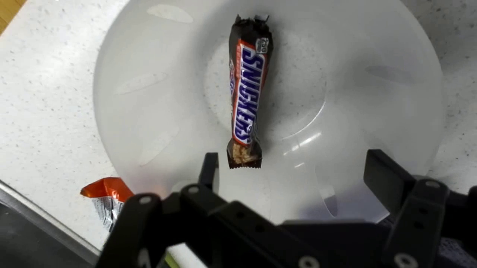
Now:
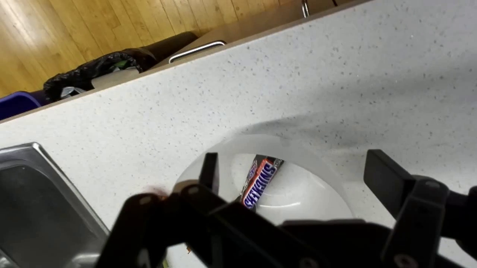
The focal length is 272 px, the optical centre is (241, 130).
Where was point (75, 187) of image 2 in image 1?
[37, 206]
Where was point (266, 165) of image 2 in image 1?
[244, 53]
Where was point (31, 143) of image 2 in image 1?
out of view
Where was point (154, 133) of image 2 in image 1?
[87, 83]
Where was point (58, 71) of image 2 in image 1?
hidden
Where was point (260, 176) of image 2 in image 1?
[243, 79]
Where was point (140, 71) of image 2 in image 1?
hidden
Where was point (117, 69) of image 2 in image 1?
hidden
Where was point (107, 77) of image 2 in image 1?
hidden
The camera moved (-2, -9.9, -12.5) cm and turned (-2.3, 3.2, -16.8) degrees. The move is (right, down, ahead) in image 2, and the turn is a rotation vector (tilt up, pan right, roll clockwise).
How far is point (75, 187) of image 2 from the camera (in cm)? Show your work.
Same point in image 1: (37, 206)
Lens distortion: small
Without the rotation = (37, 206) rotated by (2.3, -3.2, 16.8) degrees = (1, 131)
Disparity in x = 1 - 75 = -74 px
Pixels from centre = 1 - 241 = -240 px
Depth = (focal length × move right - pixels from centre × move ahead) / disparity = (272 × (-2) - (-240) × (-12.5)) / (-74) = (-544 - 3000) / (-74) = -3544 / (-74) = 47.9 cm
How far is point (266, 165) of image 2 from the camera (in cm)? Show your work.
Same point in image 1: (244, 53)
Lens distortion: small
Without the rotation = (244, 53) rotated by (2.3, -3.2, 16.8) degrees = (253, 43)
Disparity in y = 43 - 165 = -122 px
Pixels from centre = 43 - 130 = -87 px
Depth = (focal length × move down - pixels from centre × move ahead) / disparity = (272 × (-9.9) - (-87) × (-12.5)) / (-122) = (-2692.8 - 1087.5) / (-122) = -3780.3 / (-122) = 31.0 cm
